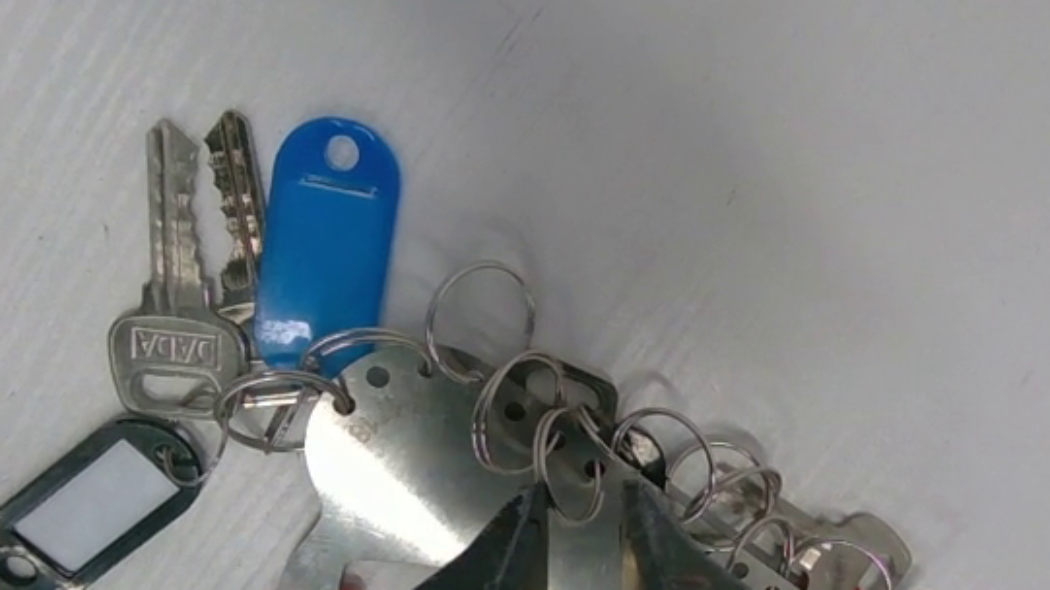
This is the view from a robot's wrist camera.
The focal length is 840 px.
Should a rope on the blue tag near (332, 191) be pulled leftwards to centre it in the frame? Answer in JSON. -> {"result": "no"}
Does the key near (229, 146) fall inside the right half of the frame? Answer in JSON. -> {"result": "no"}
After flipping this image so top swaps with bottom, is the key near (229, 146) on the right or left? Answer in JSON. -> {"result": "left"}
